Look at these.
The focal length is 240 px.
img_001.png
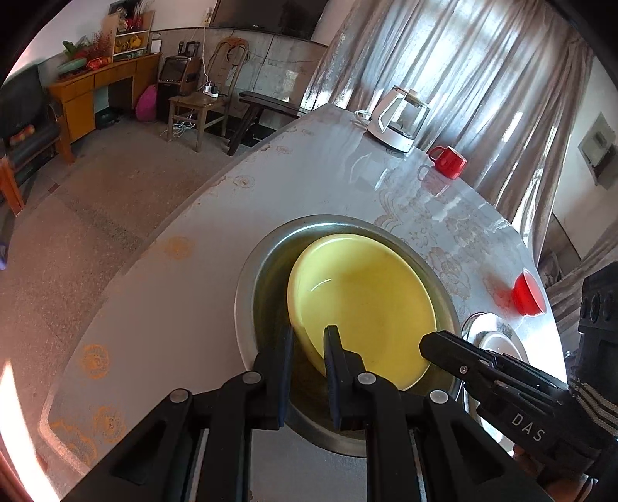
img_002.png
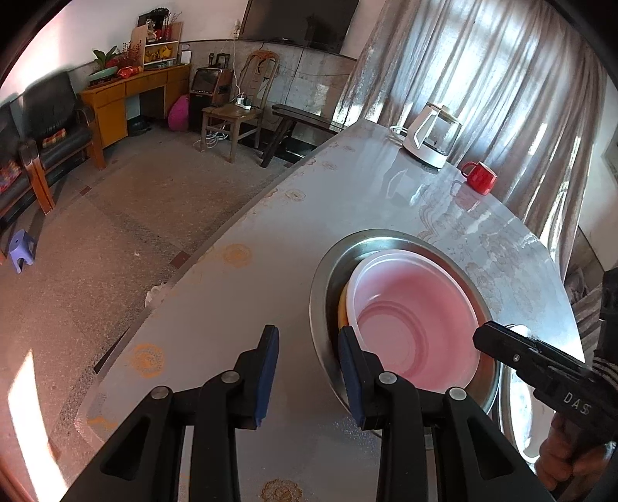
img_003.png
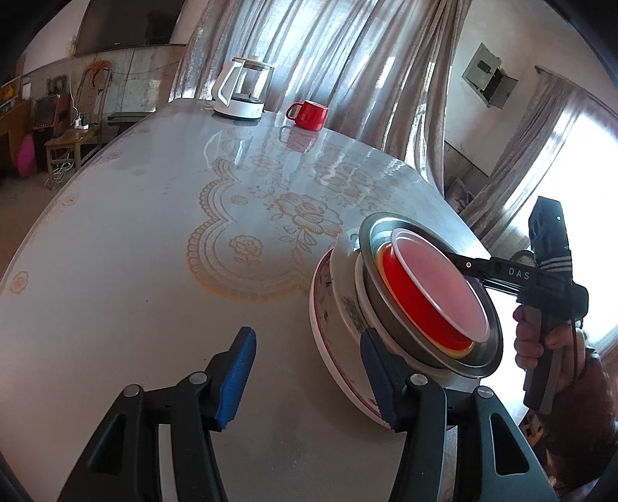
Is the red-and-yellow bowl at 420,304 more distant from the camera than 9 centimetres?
yep
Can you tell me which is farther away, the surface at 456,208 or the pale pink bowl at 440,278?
the surface at 456,208
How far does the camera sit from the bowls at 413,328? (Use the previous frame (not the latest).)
18.8 centimetres
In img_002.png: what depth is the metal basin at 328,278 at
14.7 centimetres
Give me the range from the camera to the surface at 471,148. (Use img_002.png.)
130.4 centimetres
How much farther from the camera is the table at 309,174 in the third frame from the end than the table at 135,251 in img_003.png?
15.3 centimetres
